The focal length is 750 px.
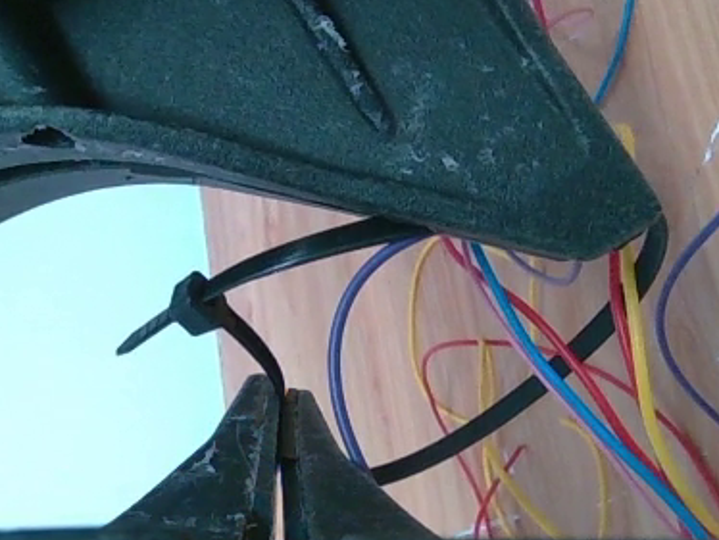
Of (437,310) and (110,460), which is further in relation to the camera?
(110,460)

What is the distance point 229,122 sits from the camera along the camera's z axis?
0.103 meters

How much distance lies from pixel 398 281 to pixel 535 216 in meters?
0.248

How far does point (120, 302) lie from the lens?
60.8 centimetres

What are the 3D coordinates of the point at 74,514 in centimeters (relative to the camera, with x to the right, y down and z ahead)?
(-21.7, 18.6, 54.3)

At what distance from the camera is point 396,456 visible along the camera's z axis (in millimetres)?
350

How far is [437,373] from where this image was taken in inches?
12.60

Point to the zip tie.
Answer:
[197, 306]

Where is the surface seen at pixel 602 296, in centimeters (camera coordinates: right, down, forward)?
(7.3, 0.8, 23.6)

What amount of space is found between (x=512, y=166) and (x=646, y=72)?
14.2 cm

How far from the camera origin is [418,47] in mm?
100

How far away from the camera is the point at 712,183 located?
0.202 meters

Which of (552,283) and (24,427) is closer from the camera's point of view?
(552,283)

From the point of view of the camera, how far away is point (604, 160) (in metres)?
0.099

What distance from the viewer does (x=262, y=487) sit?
88 mm

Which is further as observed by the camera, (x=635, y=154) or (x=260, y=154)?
(x=635, y=154)
